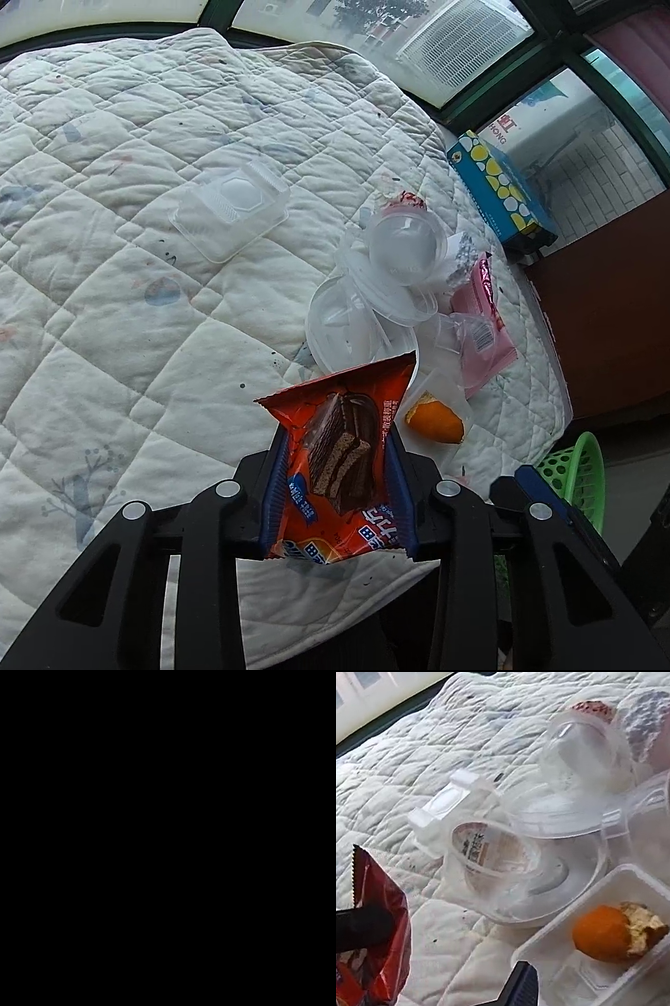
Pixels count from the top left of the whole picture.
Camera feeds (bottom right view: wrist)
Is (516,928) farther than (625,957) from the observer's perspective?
Yes

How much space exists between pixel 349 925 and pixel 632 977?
13.3 cm

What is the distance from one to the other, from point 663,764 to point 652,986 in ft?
0.453

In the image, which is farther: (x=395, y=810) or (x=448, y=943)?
(x=395, y=810)

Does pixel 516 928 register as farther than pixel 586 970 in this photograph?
Yes

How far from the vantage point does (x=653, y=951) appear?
16.7 cm

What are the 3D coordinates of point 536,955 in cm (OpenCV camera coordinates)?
(1.8, 6.8, 22.4)

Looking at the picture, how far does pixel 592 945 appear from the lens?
7.13 inches

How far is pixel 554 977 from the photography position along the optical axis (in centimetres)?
21.0

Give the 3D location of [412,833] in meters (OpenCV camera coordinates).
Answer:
(-0.094, -0.007, 0.395)

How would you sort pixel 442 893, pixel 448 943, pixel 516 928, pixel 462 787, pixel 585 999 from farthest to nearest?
pixel 462 787
pixel 442 893
pixel 448 943
pixel 516 928
pixel 585 999

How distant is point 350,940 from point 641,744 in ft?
0.663

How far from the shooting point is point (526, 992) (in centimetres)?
10.8

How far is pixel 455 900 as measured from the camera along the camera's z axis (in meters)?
0.297

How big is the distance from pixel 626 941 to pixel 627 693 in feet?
1.070

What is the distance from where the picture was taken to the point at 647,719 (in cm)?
23.4

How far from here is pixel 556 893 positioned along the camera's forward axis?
24.6 centimetres

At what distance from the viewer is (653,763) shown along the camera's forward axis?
23.2 cm

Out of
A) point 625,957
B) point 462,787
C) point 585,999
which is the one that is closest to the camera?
point 625,957

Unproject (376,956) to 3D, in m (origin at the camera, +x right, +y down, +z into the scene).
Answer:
(-0.062, 0.051, 0.170)

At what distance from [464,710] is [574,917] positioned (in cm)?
43.2

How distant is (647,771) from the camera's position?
0.788ft

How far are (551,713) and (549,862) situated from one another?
243 millimetres
